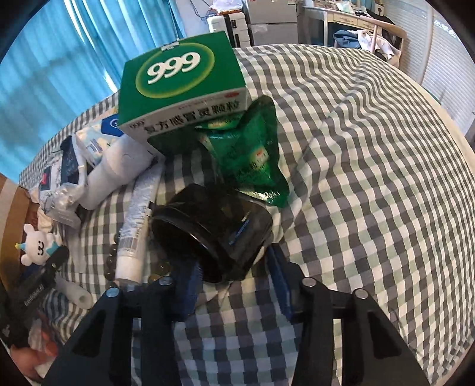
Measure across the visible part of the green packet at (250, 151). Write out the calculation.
Real size ~ 6.9 cm
Opposite edges: (233, 114), (274, 204)
Size in pixels = sqrt((274 - 233)**2 + (204 - 114)**2) = 99 px
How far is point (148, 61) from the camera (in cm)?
9.8
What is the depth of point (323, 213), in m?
0.122
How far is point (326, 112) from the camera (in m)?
0.158
